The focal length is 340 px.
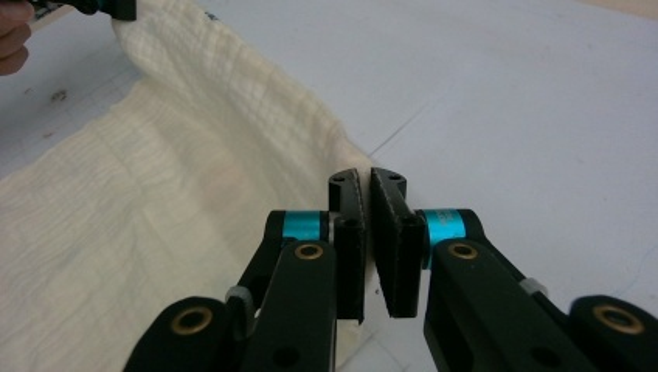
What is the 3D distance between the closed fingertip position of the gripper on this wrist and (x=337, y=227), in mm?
36

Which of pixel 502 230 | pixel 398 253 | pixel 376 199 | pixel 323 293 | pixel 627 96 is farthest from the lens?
pixel 627 96

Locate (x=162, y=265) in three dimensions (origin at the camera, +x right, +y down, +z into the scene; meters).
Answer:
(-0.098, 0.048, 0.198)

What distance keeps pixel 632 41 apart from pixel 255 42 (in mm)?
272

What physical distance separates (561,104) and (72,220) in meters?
0.326

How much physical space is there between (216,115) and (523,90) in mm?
205

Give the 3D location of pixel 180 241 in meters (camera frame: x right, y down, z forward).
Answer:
(-0.090, 0.034, 0.205)

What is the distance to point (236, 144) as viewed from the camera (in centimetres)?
23.1

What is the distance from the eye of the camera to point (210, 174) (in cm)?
22.8

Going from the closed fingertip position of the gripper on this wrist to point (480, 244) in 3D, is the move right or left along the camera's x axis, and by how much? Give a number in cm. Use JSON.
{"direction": "right", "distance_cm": 2.6}

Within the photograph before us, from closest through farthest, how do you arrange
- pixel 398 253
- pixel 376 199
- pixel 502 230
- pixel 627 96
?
pixel 398 253, pixel 376 199, pixel 502 230, pixel 627 96

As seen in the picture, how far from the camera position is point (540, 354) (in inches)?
1.86

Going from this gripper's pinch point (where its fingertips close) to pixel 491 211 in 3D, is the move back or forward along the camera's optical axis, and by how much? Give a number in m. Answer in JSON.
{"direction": "forward", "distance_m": 0.060}

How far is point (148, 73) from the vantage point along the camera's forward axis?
0.909 feet

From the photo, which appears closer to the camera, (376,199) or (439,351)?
(439,351)

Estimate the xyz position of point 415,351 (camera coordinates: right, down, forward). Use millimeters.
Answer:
(38, 73, 147)

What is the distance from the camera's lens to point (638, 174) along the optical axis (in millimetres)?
166

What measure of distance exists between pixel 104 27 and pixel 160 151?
245 mm

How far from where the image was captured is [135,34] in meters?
0.263

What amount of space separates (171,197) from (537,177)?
0.221 m

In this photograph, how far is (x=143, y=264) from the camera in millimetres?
202

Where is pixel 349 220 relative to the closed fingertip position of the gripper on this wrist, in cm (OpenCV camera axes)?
(-0.4, 0.2, -3.2)

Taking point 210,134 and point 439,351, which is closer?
point 439,351

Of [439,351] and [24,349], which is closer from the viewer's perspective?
[439,351]

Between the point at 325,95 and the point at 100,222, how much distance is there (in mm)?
178

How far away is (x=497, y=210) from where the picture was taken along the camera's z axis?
17.2 cm

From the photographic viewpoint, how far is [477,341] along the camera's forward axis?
0.053 metres
